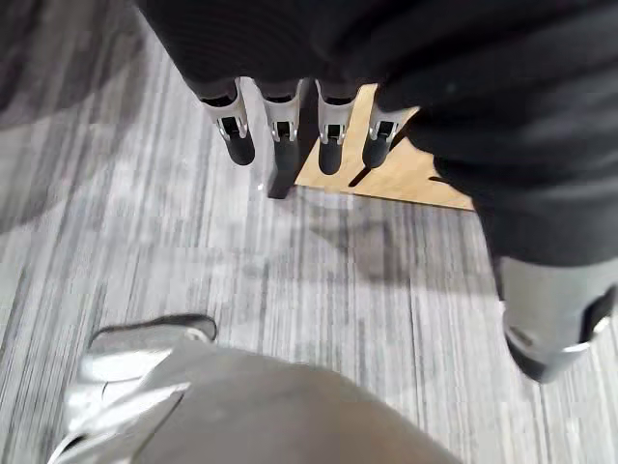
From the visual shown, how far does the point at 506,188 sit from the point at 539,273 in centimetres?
3.8

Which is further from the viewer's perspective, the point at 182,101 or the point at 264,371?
the point at 182,101

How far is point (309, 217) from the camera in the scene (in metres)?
0.642

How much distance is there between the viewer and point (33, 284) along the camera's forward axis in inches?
19.27

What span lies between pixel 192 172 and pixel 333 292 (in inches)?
15.01

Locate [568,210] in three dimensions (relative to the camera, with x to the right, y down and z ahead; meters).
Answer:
(0.076, -0.009, 0.088)

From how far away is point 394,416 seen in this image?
149 mm

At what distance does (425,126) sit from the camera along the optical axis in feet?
0.326

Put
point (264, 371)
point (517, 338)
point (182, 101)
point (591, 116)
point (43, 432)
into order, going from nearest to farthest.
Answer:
point (591, 116) → point (517, 338) → point (264, 371) → point (43, 432) → point (182, 101)

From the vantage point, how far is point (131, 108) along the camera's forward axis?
585 mm

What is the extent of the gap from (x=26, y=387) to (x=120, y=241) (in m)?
0.266

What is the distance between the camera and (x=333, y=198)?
0.670 metres

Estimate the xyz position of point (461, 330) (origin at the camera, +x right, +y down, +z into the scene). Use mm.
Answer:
(341, 211, 694)

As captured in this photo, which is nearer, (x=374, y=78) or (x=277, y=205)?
(x=374, y=78)

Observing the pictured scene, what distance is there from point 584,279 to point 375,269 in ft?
1.850

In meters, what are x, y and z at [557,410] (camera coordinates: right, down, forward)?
(0.603, 0.424, 0.727)

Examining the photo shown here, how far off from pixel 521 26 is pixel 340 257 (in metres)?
0.589

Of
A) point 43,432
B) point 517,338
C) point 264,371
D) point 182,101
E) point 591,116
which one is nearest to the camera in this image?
point 591,116

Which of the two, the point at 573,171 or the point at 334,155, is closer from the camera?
the point at 573,171

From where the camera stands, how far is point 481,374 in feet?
2.253

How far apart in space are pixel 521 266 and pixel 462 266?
68.1 centimetres

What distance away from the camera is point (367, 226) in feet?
2.225

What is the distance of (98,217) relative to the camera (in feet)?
1.749
